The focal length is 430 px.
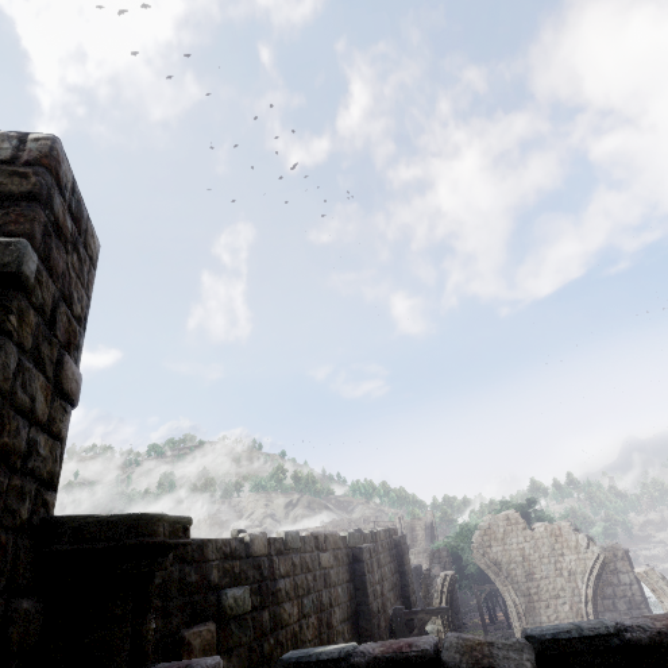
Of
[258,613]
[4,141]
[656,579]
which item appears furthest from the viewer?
[656,579]

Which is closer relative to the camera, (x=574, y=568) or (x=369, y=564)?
(x=369, y=564)

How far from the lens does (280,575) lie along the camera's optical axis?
8589 mm

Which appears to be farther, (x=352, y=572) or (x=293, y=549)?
(x=352, y=572)

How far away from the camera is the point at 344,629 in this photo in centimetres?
1092

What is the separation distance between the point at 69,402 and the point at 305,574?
25.9 ft

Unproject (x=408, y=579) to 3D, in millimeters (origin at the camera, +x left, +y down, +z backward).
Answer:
(-2893, 9585, -16809)

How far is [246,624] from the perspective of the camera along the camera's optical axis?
7.20m

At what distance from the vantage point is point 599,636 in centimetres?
255

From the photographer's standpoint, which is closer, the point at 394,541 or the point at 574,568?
the point at 394,541

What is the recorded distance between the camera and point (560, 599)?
18.5 meters

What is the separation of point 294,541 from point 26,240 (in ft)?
28.0

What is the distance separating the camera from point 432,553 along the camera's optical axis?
29.3 metres

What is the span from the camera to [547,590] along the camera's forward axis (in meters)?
18.8

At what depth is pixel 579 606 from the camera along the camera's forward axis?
1817cm

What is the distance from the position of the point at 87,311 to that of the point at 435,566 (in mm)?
30265

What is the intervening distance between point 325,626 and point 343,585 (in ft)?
5.20

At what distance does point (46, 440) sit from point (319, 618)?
29.1ft

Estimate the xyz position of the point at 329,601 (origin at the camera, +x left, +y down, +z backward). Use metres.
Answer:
(0.10, 6.48, -10.45)

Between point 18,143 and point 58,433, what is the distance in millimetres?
2142

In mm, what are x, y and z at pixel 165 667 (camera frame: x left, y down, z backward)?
(1275, 2525, -3268)

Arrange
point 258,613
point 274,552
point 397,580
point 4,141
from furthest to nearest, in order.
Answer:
point 397,580, point 274,552, point 258,613, point 4,141

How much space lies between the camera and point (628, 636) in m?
2.52
